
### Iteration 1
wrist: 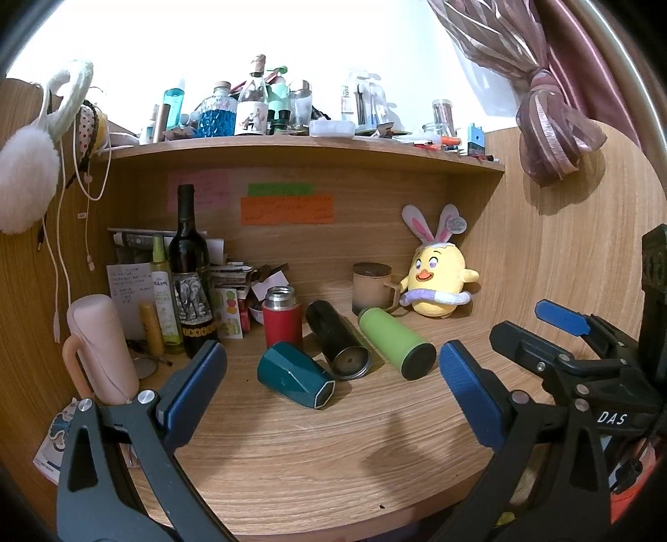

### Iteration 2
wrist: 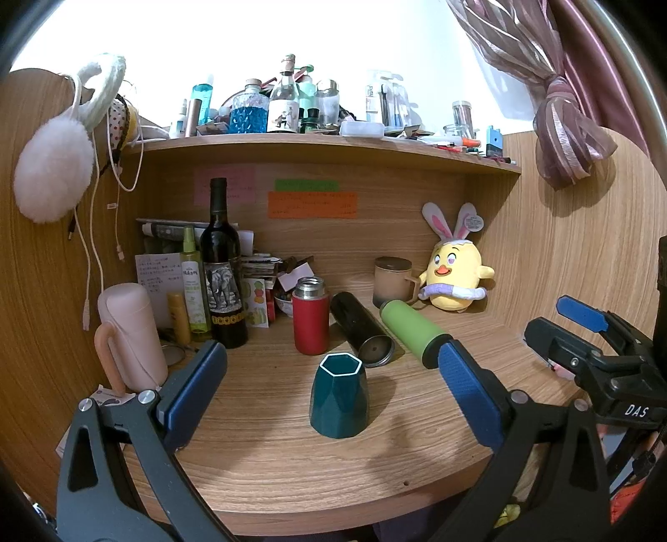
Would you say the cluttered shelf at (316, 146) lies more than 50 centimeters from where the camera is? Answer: no
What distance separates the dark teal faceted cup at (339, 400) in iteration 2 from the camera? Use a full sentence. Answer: The distance between the lens and the dark teal faceted cup at (339, 400) in iteration 2 is 24.3 centimeters.
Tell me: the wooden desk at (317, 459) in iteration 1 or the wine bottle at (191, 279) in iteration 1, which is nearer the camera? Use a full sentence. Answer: Weighing the wooden desk at (317, 459) in iteration 1 against the wine bottle at (191, 279) in iteration 1 for camera distance, the nearer is the wooden desk.
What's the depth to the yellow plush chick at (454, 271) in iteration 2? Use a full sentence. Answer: Relative to the camera, the yellow plush chick at (454, 271) in iteration 2 sits at a depth of 55.0 centimeters.
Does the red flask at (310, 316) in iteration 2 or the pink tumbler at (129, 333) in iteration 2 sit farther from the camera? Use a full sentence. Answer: In terms of distance to the camera, between the red flask at (310, 316) in iteration 2 and the pink tumbler at (129, 333) in iteration 2 the larger belongs to the red flask.
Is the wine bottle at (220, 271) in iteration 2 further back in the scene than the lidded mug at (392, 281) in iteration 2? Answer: no
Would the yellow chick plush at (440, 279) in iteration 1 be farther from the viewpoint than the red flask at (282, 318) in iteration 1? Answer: yes
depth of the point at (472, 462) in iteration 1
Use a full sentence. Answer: The distance from the camera to the point at (472, 462) in iteration 1 comes out to 19.4 centimeters.
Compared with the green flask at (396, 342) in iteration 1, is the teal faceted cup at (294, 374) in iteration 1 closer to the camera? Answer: yes
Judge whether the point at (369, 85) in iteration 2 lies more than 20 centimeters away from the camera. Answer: yes
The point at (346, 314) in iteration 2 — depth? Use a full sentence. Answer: The camera is separated from the point at (346, 314) in iteration 2 by 46.7 centimeters.
